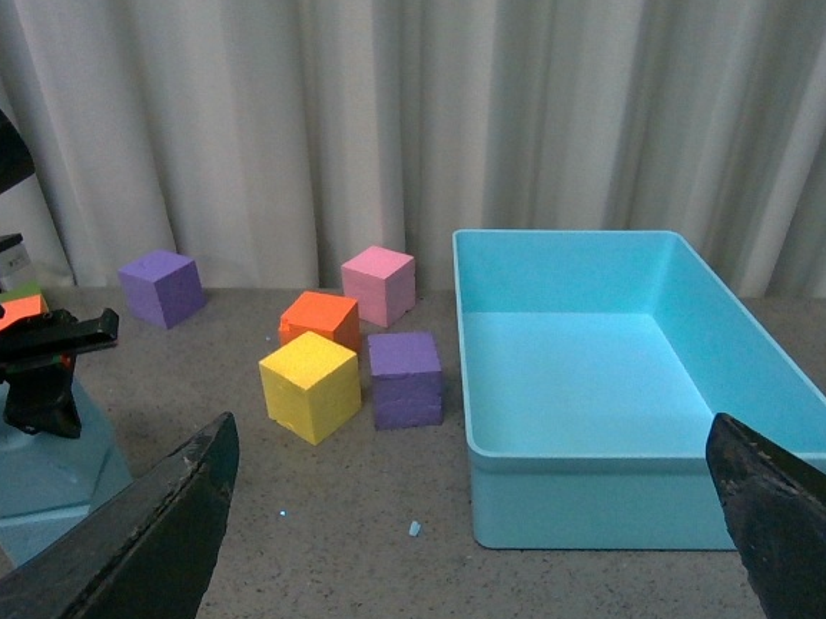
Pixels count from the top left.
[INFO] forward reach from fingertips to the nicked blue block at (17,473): 14.5 centimetres
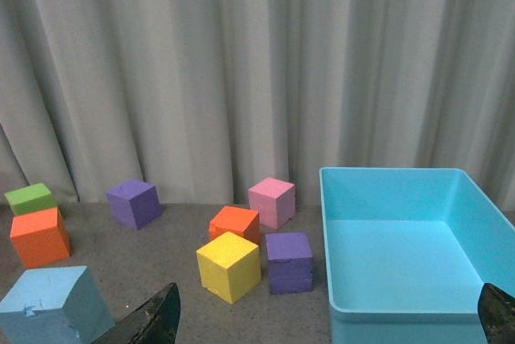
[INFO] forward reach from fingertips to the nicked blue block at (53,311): 14.6 centimetres
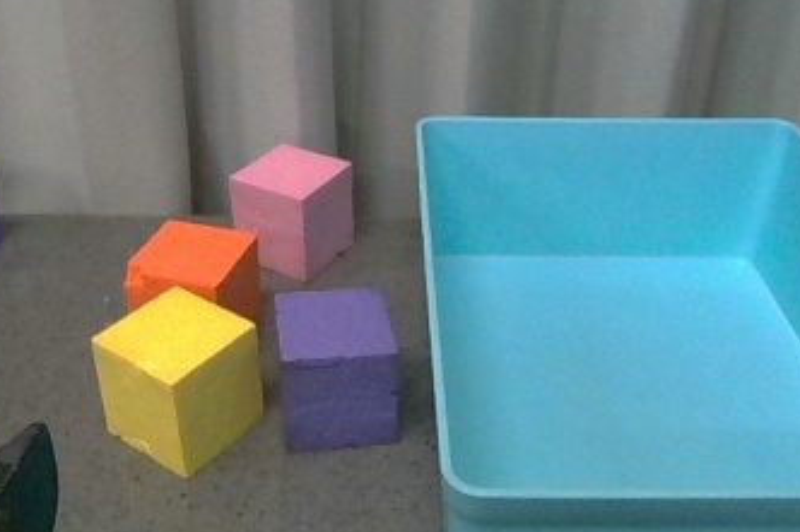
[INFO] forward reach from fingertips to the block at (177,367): 28.3 centimetres
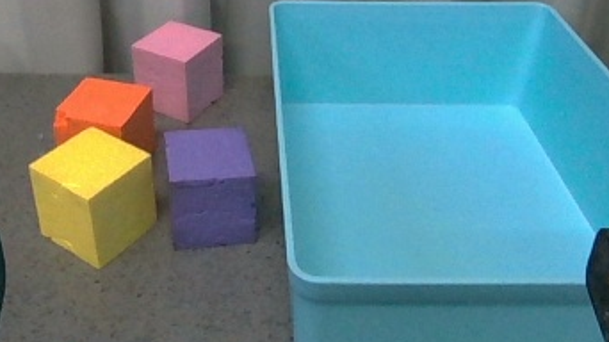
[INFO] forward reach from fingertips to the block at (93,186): 28.2 centimetres
